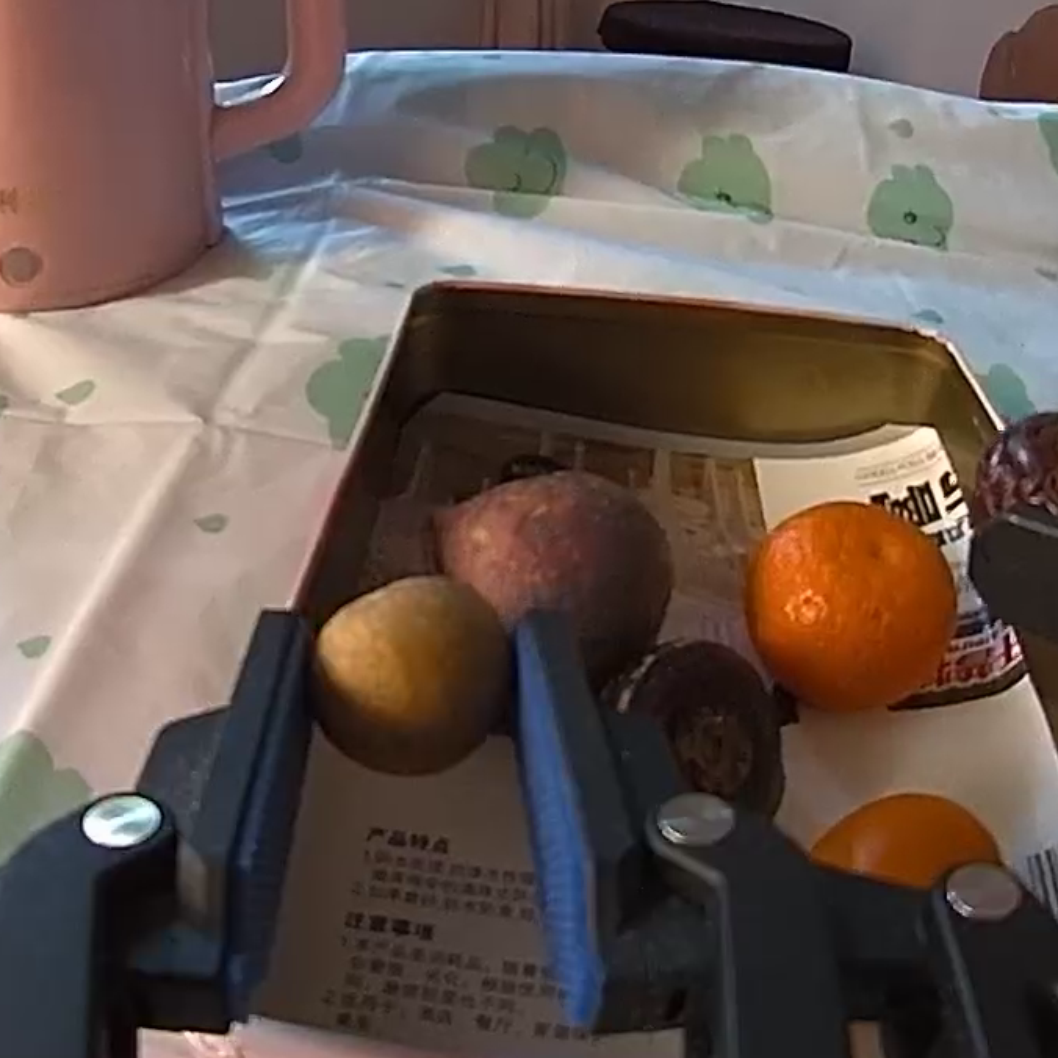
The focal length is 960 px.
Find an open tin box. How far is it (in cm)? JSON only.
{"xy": [678, 329], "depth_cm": 24.9}
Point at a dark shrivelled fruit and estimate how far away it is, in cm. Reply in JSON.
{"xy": [711, 728], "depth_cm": 15.1}
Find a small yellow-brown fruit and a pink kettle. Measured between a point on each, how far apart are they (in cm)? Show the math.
Small yellow-brown fruit: pixel (410, 672), depth ≈ 10.7 cm
Pink kettle: pixel (85, 16), depth ≈ 30.8 cm
Offset across the image ≈ 20.3 cm
Depth offset = 30.8 - 10.7 = 20.1 cm
Distance = √(offset across the image² + depth offset²) = √(20.3² + 20.1²) = 28.6 cm
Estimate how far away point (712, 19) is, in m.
2.043
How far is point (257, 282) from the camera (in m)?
0.361
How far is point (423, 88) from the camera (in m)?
0.434
